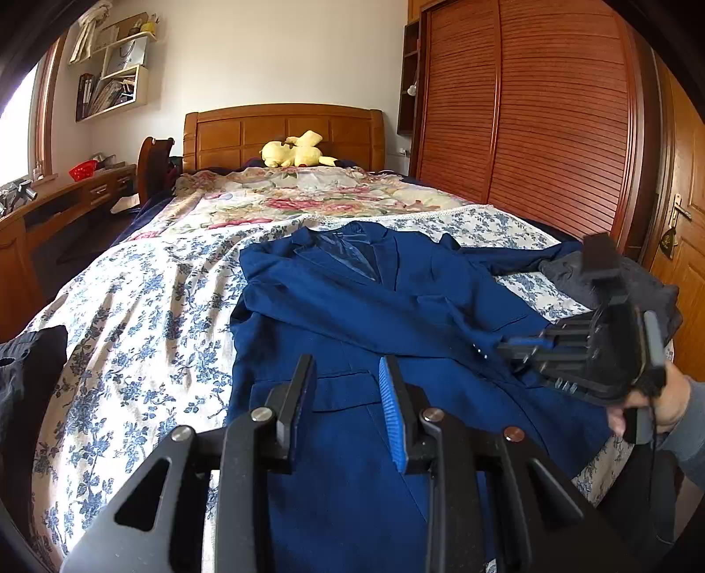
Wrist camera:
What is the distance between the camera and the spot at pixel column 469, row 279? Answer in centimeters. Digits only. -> 45.6
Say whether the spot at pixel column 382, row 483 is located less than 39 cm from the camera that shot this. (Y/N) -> Y.
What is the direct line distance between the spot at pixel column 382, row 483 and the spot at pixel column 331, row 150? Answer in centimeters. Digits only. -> 193.4
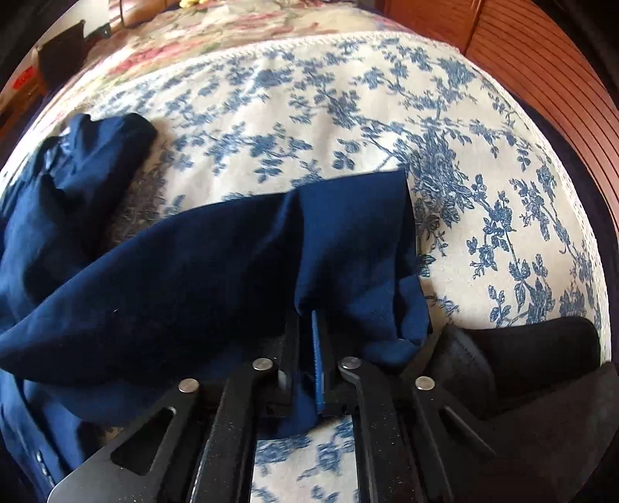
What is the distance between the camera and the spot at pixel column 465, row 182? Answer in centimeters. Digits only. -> 14.5
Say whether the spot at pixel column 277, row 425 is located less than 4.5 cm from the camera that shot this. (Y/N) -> N.
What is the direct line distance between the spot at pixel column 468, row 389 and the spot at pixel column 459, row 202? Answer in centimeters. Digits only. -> 12.5
